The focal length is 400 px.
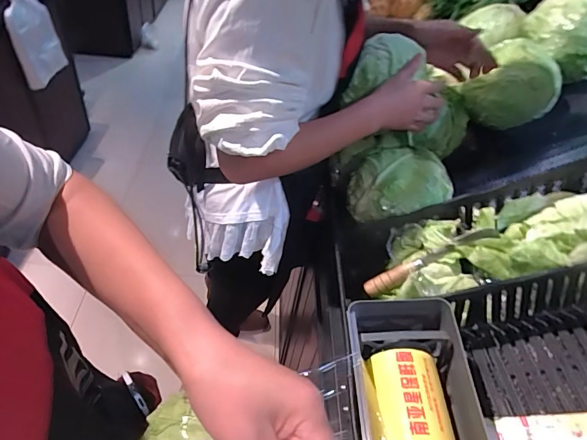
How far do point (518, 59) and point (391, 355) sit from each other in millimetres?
599

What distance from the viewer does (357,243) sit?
2.342ft

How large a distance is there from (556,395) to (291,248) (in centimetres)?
49.6

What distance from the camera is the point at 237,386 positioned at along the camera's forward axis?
0.746 ft

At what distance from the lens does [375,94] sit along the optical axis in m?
0.648

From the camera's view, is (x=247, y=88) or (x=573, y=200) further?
(x=573, y=200)

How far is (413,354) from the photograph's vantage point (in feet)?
1.607

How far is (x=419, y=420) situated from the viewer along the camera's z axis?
431 mm

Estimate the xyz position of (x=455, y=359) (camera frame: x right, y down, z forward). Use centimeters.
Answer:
(21.1, 18.6, 54.6)

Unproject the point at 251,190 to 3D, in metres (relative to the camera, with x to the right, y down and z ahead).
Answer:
(-0.078, -0.051, 0.719)

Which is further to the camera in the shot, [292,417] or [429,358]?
[429,358]

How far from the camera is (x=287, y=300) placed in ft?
3.415

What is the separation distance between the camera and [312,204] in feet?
2.517

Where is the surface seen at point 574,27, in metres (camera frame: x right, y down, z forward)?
(0.485, -0.333, 0.801)

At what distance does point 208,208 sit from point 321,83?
317 mm

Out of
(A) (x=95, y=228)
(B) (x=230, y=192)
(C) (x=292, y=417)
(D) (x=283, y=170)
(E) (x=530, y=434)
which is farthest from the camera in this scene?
(B) (x=230, y=192)

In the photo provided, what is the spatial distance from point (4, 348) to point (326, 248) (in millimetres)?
652

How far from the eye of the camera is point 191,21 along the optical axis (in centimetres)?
56.9

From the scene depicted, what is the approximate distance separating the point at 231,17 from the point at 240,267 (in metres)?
0.456

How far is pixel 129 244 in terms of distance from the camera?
0.997ft

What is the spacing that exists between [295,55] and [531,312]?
1.564 feet

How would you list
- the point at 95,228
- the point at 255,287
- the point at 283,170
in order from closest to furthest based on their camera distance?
1. the point at 95,228
2. the point at 283,170
3. the point at 255,287

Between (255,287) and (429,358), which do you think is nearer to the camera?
(429,358)
